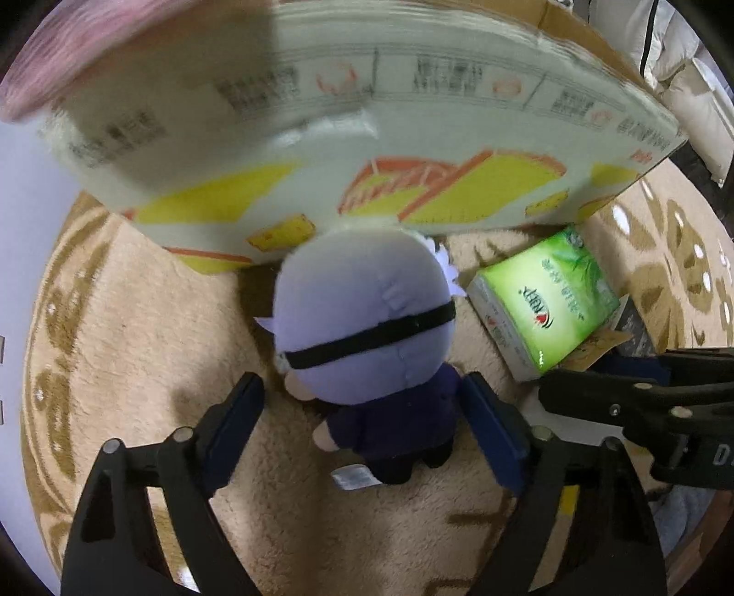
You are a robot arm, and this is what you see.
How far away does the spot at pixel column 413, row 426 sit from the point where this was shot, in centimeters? 9.3 cm
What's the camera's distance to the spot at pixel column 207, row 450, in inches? 2.7 in
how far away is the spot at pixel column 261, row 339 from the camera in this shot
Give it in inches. 4.8 in
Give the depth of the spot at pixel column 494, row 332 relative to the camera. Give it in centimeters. 12.0 cm
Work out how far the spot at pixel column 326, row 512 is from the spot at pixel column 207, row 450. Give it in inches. 2.7 in
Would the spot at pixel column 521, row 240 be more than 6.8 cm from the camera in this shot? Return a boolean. true
